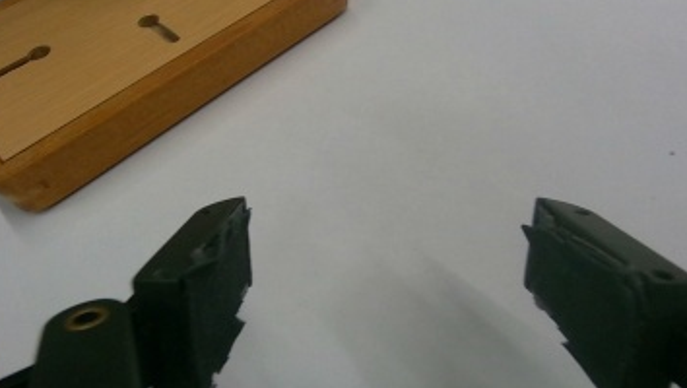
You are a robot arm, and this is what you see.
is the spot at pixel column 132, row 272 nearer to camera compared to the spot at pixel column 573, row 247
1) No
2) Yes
1
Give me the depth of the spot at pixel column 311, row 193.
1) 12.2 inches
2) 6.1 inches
2
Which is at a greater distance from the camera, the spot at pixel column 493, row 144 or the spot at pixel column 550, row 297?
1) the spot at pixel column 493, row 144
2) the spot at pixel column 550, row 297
1
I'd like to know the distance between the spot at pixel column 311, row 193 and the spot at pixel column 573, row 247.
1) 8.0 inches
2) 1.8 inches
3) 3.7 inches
3
